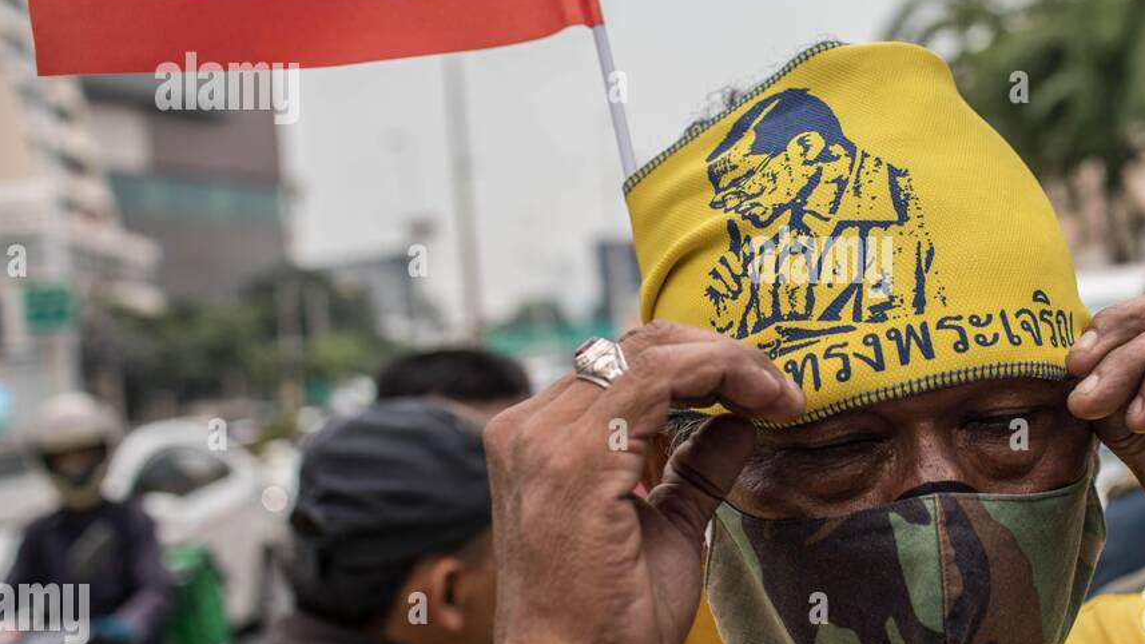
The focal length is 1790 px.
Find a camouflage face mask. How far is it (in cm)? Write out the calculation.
Location: (905, 612)
Edges: (723, 637), (1088, 585)
Span in the image = √((1088 − 723)² + (637 − 585)²) = 369 px
True span ≈ 15.2 cm
Depth = focal length × true span / span in the image = 1790 × 15.2 / 369 = 73.7 cm
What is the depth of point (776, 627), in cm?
75.5
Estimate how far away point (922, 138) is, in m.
0.768
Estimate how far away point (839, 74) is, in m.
0.778
